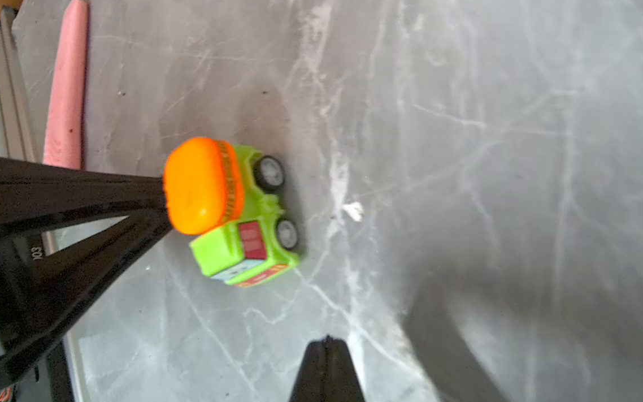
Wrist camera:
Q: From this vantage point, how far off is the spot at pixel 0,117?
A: 37.4cm
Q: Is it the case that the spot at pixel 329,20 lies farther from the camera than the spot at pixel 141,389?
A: no
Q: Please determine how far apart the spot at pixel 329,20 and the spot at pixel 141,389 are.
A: 18.5cm
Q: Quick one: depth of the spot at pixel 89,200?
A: 13.5cm
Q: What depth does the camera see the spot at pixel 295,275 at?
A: 14.5cm
